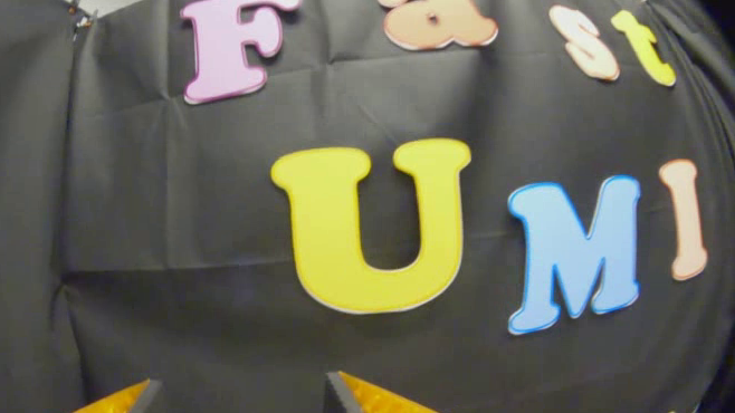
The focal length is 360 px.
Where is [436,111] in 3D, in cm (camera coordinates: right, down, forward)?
(14.6, -20.9, 68.0)

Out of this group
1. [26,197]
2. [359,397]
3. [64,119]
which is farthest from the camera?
[64,119]

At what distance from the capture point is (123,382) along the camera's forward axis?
568mm

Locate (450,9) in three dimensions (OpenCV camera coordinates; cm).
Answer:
(24.6, -51.5, 71.9)

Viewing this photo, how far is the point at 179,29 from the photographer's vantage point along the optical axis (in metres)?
0.711

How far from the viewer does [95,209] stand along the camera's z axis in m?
0.605

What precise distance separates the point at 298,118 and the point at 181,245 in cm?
36.5

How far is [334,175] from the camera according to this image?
0.649 m

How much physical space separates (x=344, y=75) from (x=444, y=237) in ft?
1.335

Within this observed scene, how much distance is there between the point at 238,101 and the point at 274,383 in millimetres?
656

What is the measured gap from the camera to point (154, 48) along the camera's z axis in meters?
0.699

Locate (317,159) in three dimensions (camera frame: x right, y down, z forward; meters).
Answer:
(-0.089, -0.100, 0.652)

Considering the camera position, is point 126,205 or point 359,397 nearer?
point 359,397

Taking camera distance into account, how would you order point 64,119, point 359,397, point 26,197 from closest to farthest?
point 359,397 < point 26,197 < point 64,119

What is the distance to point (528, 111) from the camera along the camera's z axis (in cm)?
67.7

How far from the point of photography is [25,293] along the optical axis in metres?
0.460

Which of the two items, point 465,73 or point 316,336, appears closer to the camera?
point 316,336

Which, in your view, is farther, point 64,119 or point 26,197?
point 64,119

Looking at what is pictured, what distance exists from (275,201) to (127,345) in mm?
485

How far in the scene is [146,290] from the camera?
0.595 meters

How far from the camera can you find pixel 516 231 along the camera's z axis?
654mm

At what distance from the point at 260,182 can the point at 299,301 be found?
0.862 feet

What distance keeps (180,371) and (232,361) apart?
0.126 m
